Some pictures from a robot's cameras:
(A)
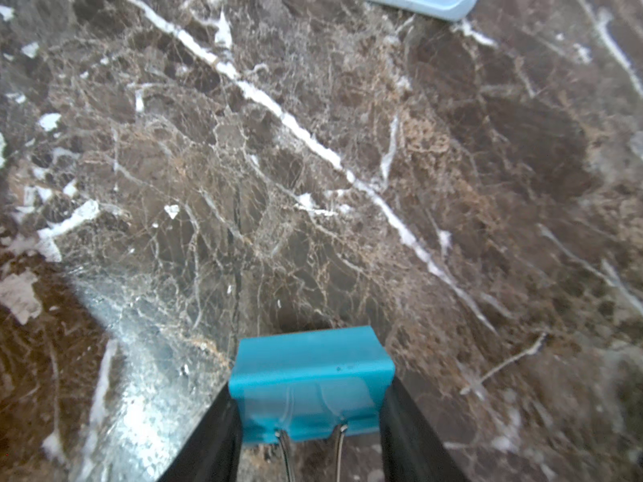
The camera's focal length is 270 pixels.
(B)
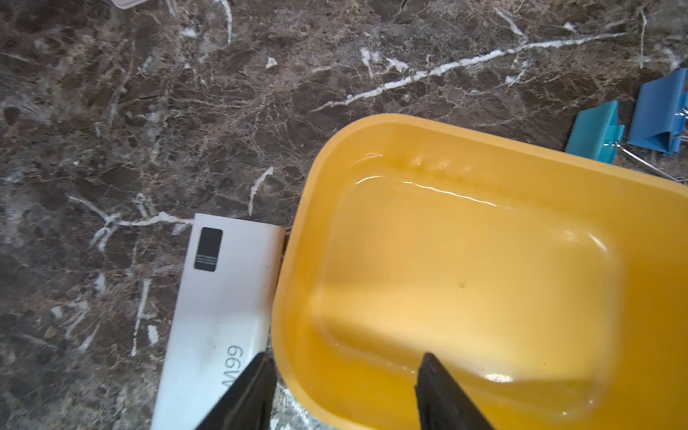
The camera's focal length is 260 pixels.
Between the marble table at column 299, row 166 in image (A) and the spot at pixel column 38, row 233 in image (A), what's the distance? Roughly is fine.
Around 121 mm.
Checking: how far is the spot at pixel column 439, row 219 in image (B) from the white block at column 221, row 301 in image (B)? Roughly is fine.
Around 170 mm.
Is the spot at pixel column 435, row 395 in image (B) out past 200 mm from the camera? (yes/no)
No.
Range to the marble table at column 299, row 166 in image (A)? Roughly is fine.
Around 135 mm.
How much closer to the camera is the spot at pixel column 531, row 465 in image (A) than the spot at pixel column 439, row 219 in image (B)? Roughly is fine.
79 mm.
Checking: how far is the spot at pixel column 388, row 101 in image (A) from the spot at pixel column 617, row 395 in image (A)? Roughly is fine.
Around 176 mm.
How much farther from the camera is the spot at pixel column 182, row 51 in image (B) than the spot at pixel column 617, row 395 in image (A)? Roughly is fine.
96 mm.
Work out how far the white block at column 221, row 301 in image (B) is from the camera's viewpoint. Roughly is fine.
Around 179 mm.
